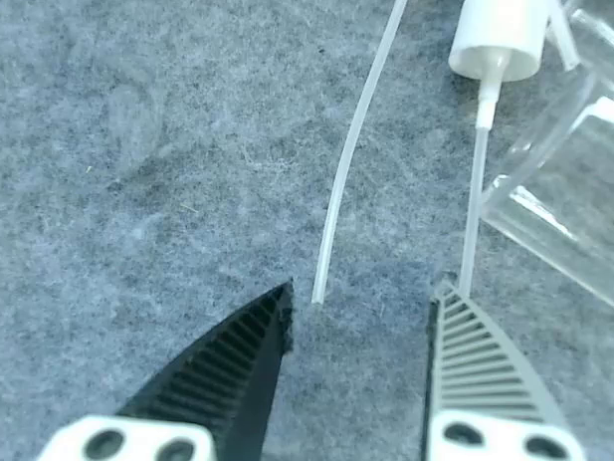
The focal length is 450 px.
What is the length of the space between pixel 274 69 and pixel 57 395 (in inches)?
5.67

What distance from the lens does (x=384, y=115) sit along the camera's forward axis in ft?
0.52

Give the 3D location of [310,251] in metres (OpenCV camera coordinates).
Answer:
(0.001, 0.007, 0.159)

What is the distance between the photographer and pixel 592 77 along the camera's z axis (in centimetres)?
14.4

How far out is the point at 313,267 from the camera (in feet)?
0.52

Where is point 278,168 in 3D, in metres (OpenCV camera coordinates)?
(-0.010, -0.022, 0.163)

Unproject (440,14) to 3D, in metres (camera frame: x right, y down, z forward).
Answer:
(0.047, -0.076, 0.159)

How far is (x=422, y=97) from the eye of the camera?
158 millimetres

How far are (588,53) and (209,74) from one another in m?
0.13

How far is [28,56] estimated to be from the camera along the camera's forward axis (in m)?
0.18

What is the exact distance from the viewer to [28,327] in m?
0.17

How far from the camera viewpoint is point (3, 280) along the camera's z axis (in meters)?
0.17

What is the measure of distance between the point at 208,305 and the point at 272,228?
0.118ft

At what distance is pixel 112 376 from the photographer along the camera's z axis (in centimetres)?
16.4

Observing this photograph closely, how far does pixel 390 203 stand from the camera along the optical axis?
15.7cm

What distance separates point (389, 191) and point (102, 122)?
4.39 inches

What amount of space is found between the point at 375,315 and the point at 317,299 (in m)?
0.02

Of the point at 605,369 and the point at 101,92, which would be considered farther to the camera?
the point at 101,92

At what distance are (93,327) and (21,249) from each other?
4.2 cm
